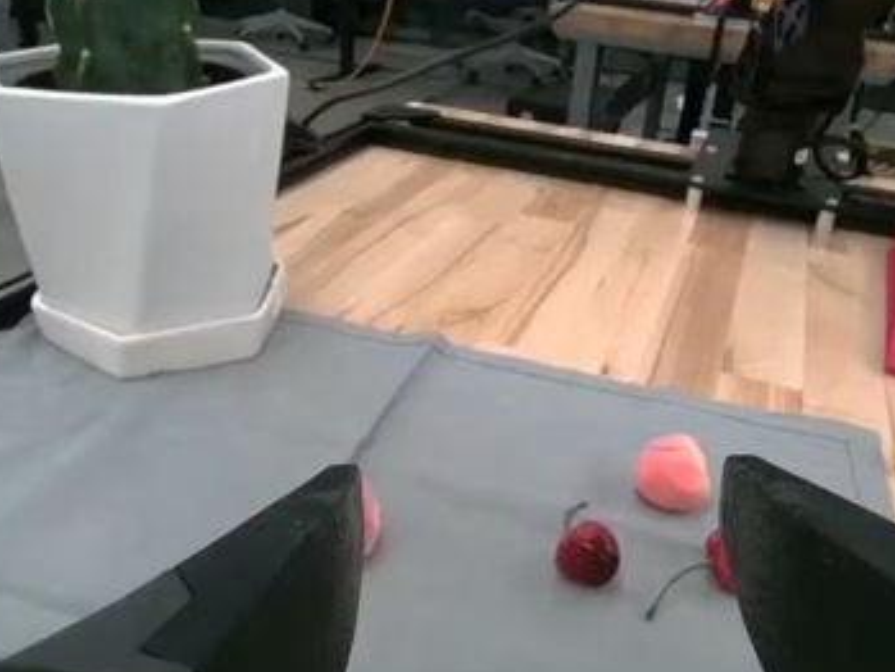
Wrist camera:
[request] Horizontal and vertical move so the jaws point at the white pot at (137, 173)? Report lengths in centimetres.
[reply] 15.0 centimeters to the left / 0.7 centimeters up.
[request] which direction should the robot hand go, and how much, to face the red toy fruit at (588, 547) straight on
Report lengths in centimetres.
[reply] 3.5 centimeters to the right / 11.5 centimeters down.
[request] The white pot at (137, 173) is how far from the camera? Report lengths in centimetres.
[reply] 35.5 centimeters.
